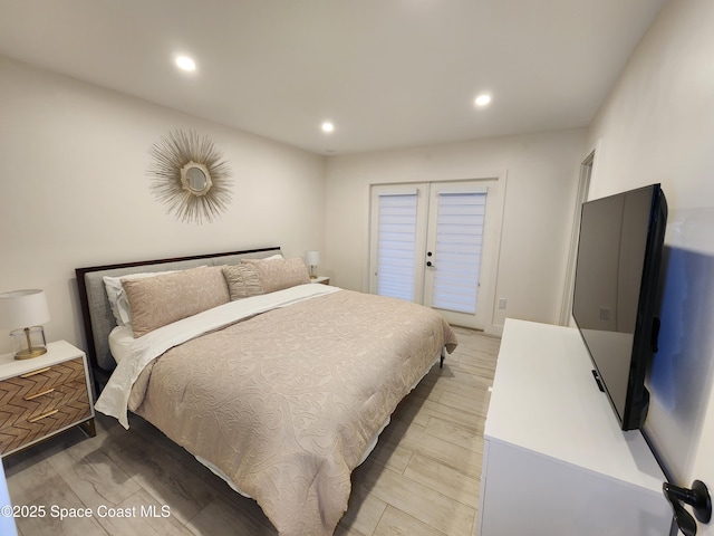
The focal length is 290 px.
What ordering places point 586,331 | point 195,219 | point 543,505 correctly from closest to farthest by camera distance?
point 543,505 < point 586,331 < point 195,219

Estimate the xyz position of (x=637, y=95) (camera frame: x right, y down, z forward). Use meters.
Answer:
(1.45, -0.89, 1.52)

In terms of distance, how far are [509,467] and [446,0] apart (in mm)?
1901

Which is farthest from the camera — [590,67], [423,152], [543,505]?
[423,152]

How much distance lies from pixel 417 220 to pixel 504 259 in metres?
1.20

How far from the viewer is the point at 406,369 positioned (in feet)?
6.48

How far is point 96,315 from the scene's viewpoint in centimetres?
217

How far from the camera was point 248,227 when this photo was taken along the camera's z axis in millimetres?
3471

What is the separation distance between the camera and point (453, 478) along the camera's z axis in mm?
1678

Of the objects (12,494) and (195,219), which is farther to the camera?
(195,219)

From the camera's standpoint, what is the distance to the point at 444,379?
2709mm

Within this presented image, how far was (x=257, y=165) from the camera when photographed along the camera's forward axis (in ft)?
11.4

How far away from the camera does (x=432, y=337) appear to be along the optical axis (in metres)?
2.41

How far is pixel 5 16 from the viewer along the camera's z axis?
4.76 feet

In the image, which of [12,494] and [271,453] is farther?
[12,494]

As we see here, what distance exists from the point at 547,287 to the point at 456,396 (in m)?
1.84

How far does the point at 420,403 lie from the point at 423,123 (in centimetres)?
260

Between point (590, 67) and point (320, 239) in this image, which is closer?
point (590, 67)

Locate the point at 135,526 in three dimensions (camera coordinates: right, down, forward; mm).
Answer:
(-1045, 1218, 1390)

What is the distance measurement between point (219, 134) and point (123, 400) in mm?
2522

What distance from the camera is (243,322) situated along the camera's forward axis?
2.22m

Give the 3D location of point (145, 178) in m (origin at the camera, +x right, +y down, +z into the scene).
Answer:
(-1.80, -0.77, 2.51)

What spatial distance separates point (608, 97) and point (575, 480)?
2575 mm
